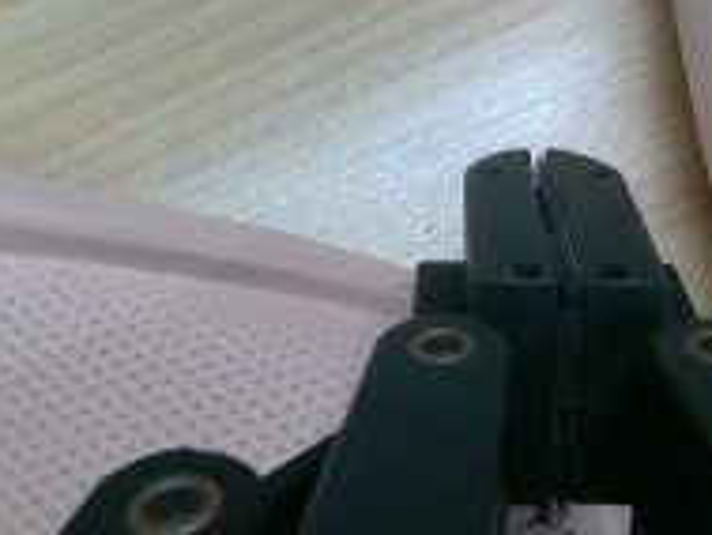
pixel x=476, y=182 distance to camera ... 103mm
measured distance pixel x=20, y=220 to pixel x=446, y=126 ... 69mm
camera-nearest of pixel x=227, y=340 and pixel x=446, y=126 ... pixel x=227, y=340
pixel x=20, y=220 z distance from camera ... 121mm
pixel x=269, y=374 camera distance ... 116mm
